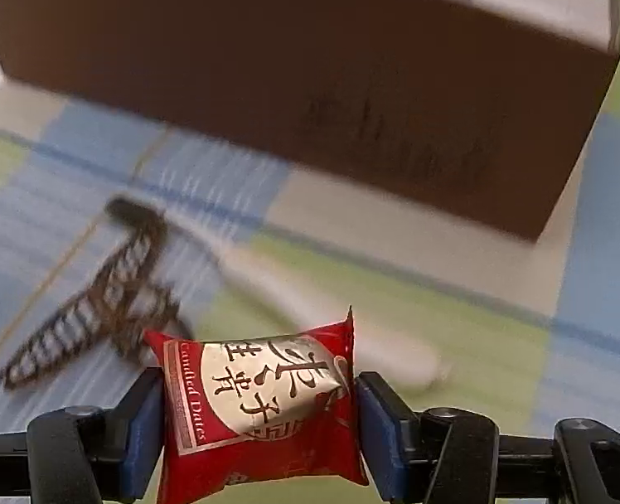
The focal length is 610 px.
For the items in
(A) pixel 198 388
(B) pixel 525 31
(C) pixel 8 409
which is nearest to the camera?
(A) pixel 198 388

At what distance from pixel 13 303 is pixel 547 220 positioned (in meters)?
0.252

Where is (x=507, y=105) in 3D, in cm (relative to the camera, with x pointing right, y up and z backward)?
(8.1, 5.9, -23.9)

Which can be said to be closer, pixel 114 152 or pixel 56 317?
pixel 56 317

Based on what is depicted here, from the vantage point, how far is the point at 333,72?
261 millimetres

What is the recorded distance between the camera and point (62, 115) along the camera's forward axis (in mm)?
341

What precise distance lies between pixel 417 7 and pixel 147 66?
0.150m

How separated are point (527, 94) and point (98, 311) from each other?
0.203m

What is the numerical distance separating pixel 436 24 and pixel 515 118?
51 millimetres

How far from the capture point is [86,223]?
29.5 cm

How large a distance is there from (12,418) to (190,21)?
193 millimetres

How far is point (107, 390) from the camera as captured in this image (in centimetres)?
24.2

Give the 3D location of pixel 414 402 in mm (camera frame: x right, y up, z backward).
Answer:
(43, -61, -245)

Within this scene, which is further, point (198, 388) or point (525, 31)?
point (525, 31)

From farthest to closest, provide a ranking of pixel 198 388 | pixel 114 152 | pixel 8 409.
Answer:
pixel 114 152 → pixel 8 409 → pixel 198 388

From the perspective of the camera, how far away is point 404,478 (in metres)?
0.097

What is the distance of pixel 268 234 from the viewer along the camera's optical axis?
0.967 ft

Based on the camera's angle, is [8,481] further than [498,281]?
No

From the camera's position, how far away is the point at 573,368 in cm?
25.5

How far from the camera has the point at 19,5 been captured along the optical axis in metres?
0.300

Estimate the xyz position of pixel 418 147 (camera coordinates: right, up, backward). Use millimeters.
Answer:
(50, 47, -276)

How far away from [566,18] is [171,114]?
0.306 m

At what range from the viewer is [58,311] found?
0.855ft
